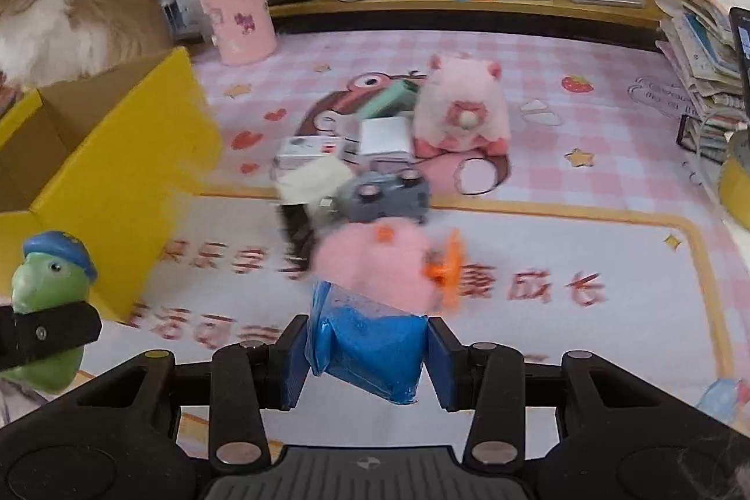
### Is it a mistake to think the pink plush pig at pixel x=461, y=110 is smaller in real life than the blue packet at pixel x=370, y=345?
yes

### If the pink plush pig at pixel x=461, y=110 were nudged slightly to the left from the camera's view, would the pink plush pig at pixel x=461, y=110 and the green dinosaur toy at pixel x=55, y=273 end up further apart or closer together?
closer together

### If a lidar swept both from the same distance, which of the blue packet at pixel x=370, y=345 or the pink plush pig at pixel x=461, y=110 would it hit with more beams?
the pink plush pig

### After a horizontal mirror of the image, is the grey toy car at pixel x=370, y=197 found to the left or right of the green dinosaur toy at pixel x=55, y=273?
left

